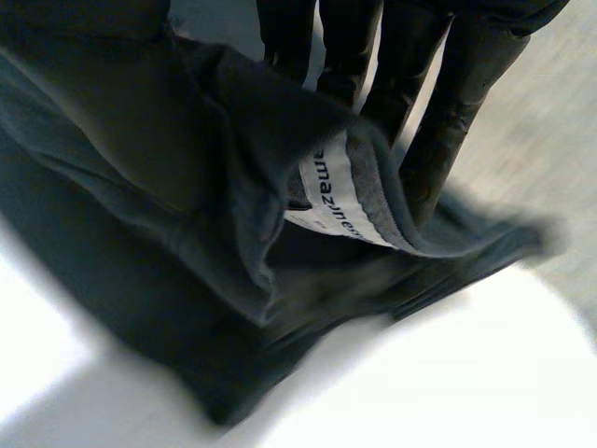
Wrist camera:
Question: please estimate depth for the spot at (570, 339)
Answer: 45.2 centimeters

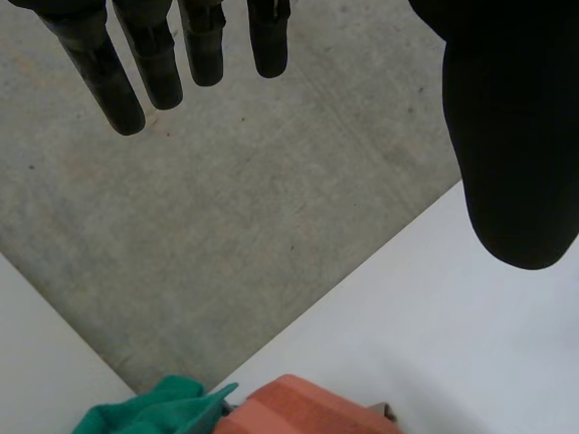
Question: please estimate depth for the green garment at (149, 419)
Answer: 44.7 centimeters

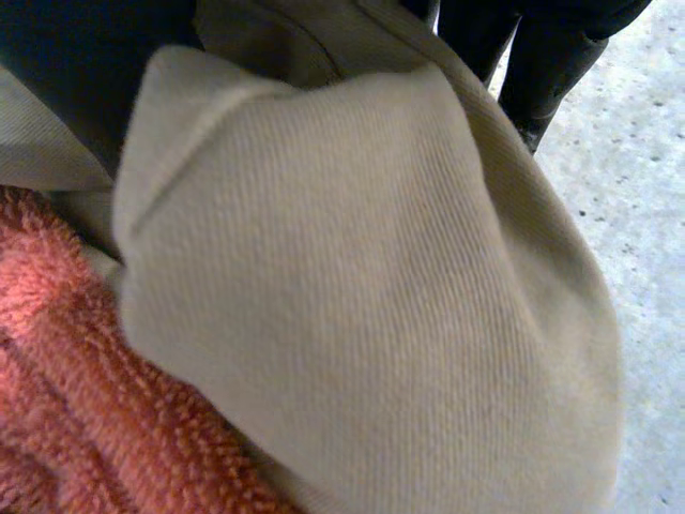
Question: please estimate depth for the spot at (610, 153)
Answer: 50.9 centimeters

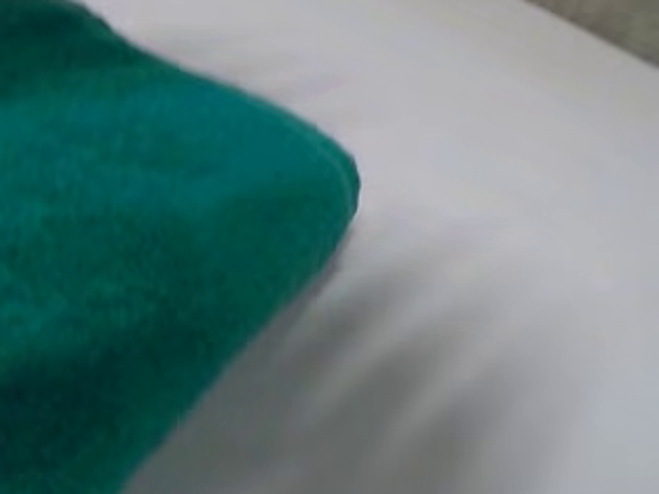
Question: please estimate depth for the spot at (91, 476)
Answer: 19.5 centimeters

